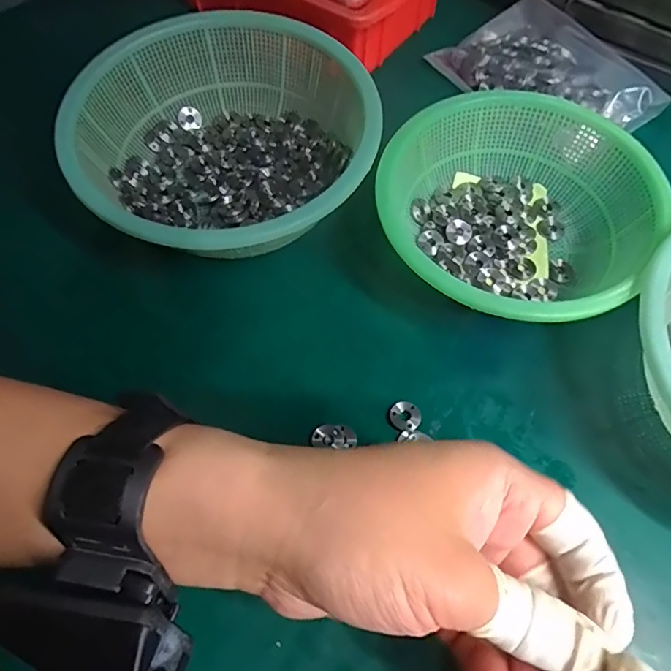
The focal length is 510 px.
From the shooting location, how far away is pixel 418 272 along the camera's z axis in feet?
0.93

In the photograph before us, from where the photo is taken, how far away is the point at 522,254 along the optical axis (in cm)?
32.6

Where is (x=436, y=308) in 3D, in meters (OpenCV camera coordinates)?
(0.062, -0.017, 0.313)

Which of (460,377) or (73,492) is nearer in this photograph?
(73,492)

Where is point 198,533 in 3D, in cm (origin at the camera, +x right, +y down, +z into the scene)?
(-4.5, 6.5, 16.8)

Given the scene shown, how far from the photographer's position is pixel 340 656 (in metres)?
0.23

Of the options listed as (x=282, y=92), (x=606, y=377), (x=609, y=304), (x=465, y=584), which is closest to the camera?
(x=465, y=584)

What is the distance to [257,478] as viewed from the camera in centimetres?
17.2

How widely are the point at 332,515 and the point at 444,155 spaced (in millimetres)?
265

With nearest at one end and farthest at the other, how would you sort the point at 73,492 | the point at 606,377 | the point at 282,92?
the point at 73,492 → the point at 606,377 → the point at 282,92

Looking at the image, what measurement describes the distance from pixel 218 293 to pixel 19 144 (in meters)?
0.30

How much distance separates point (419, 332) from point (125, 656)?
21.5 cm

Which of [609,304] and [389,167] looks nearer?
[609,304]

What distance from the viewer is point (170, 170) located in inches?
14.05

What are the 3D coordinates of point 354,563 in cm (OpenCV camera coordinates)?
(0.6, 6.9, 15.4)

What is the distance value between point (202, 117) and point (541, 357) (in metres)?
0.29

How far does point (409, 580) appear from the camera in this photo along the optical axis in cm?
15.1

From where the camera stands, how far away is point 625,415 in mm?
283

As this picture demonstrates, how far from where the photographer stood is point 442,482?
171 millimetres

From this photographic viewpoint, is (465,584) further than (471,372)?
No

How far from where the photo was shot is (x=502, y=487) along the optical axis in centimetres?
18.3

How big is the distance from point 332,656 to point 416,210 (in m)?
0.26

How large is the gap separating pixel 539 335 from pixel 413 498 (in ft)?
0.58
